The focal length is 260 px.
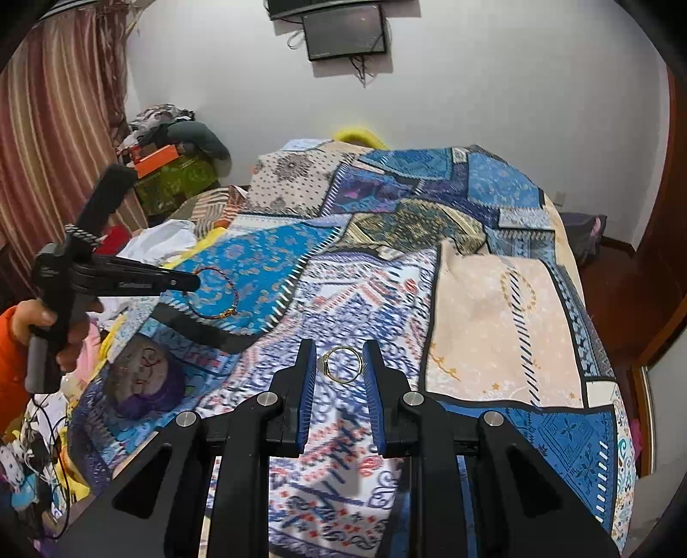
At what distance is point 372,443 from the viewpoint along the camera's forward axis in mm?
152

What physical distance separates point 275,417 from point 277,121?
1653 millimetres

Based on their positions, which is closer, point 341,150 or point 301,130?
point 341,150

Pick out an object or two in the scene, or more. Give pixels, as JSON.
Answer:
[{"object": "gold ring", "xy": [342, 363]}]

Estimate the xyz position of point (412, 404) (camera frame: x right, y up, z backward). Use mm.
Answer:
(24, -37, -74)

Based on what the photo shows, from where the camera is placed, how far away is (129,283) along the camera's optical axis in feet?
0.50

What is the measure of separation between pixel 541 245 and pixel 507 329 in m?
0.30

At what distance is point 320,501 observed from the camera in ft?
0.41

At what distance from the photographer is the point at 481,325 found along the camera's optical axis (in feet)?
0.76

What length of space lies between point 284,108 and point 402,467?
1638mm

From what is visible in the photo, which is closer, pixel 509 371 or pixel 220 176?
pixel 509 371

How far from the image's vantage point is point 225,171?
1673mm

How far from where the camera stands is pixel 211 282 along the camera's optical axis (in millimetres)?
354

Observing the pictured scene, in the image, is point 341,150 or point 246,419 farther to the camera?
point 341,150

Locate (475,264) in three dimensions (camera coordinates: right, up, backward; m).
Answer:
(0.166, 0.024, -0.283)

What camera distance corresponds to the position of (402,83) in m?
1.02

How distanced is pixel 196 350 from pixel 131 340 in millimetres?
90

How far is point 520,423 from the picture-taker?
0.456ft
